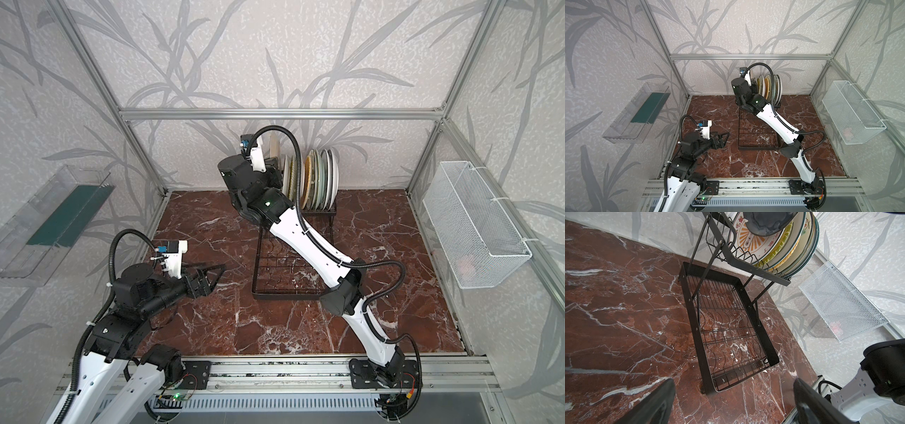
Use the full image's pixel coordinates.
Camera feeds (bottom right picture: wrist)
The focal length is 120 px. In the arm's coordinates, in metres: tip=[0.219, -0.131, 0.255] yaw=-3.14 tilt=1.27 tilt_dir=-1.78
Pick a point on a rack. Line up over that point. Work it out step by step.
Rack: pixel (750, 265)
Where the gripper would land: (668, 414)
Error right in the image ≈ 0.038 m
Error up in the image ≈ 0.226 m
Image right, in the arm's axes = (cos(yaw), sin(yaw)) = (cos(-3.14), sin(-3.14)) = (-1.000, -0.002)
Image up, in the arm's axes = (-sin(yaw), cos(yaw)) = (0.002, -1.000)
Move = error right * image right + error up * image up = 0.038 * (-1.000, -0.002) + 0.226 * (0.002, -1.000) = (-0.038, -0.226) m
Target = tip + move = (0.219, -0.131) + (-0.038, -0.226) = (0.181, -0.357) m
Length of the move = sqrt((-0.038)^2 + (-0.226)^2) = 0.229 m
Lined up already (within 0.02 m)? 0.229 >= 0.02, so no
